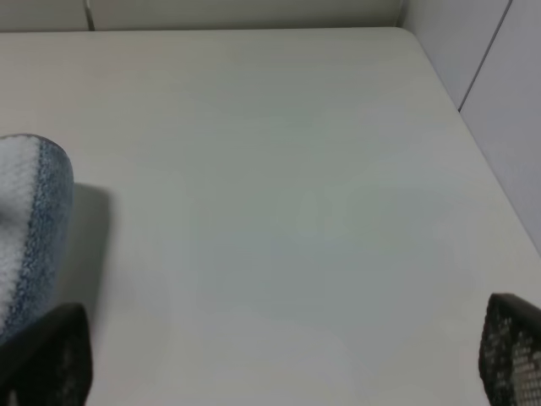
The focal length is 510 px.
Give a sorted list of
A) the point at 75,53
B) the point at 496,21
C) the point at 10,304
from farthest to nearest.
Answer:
the point at 75,53 → the point at 496,21 → the point at 10,304

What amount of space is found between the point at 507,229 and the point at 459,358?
0.494 ft

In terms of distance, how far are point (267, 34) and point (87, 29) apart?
239 millimetres

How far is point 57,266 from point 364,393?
0.774 ft

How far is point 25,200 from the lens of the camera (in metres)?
0.376

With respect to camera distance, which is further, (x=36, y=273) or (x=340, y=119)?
(x=340, y=119)

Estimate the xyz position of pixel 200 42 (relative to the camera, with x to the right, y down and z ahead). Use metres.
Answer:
(-0.092, -0.206, 0.659)

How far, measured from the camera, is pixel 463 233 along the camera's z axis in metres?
0.474

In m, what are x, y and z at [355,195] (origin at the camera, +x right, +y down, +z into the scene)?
(0.080, -0.008, 0.497)

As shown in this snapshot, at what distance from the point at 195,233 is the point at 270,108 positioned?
194mm

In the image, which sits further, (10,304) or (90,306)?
(90,306)

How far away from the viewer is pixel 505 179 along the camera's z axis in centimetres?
51.2

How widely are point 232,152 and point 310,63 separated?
193 millimetres

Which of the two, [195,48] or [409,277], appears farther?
[195,48]

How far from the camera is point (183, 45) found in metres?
0.652

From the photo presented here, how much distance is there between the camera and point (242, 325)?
15.60 inches

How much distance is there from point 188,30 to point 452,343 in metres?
0.505

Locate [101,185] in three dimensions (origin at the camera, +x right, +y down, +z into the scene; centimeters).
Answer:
(-16.0, -1.7, 48.6)

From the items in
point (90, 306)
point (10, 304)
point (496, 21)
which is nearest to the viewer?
point (10, 304)

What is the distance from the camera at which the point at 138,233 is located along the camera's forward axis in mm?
451

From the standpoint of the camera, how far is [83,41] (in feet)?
2.116

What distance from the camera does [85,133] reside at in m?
0.532

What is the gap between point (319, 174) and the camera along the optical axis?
51.4cm
